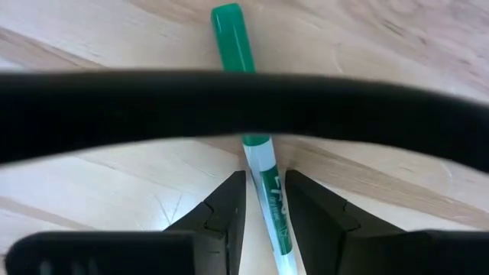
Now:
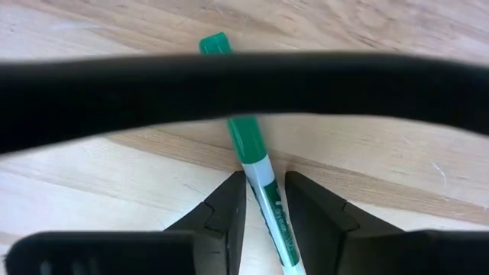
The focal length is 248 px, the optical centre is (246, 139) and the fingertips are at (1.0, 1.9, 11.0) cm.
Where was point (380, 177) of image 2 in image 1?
[387, 172]
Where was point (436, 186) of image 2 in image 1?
[442, 186]
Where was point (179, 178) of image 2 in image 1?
[180, 152]
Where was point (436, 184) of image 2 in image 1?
[442, 184]
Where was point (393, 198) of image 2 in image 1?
[397, 195]
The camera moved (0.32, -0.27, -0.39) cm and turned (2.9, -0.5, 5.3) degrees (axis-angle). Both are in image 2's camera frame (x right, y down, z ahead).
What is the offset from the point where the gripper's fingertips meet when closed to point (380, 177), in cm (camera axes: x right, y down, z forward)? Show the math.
Same point in image 1: (387, 172)
Lens distortion: small
Corrected for the turn = (387, 172) rotated by (-2.9, 0.5, -5.3) degrees = (394, 172)
Disparity in x = 394 - 380 = 14 px
Pixels from centre = 394 - 246 = 148 px
Depth = (focal length * move right - pixels from centre * move ahead) / disparity = (248 * 0.32 - 148 * (-0.39)) / 14 = (79.36 - (-57.72)) / 14 = 137.08 / 14 = 9.8 cm
Right of the camera = (x - centre x) * depth / focal length = (380 - 246) * 9.8 / 248 = 5.3 cm
Down from the camera = (y - centre y) * depth / focal length = (177 - 139) * 9.8 / 248 = 1.5 cm
From the fingertips = (right, down, depth) - fingertips = (5.3, 1.5, 9.8) - (1.0, 1.9, 11.0) = (4.3, -0.4, -1.2) cm
If I closed now, would that point be between the fingertips? maybe
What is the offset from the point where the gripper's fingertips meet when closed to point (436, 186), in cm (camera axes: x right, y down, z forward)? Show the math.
Same point in image 1: (442, 186)
Lens distortion: small
Corrected for the turn = (442, 186) rotated by (-2.9, 0.5, -5.3) degrees = (452, 181)
Disparity in x = 452 - 436 = 16 px
Pixels from centre = 452 - 246 = 206 px
Depth = (focal length * move right - pixels from centre * move ahead) / disparity = (248 * 0.32 - 206 * (-0.39)) / 16 = (79.36 - (-80.34)) / 16 = 159.7 / 16 = 10.0 cm
Right of the camera = (x - centre x) * depth / focal length = (436 - 246) * 10.0 / 248 = 7.7 cm
Down from the camera = (y - centre y) * depth / focal length = (186 - 139) * 10.0 / 248 = 1.9 cm
From the fingertips = (right, down, depth) - fingertips = (7.7, 1.9, 10.0) - (1.0, 1.9, 11.0) = (6.7, 0.0, -1.0) cm
If I closed now, would that point be between the fingertips? no
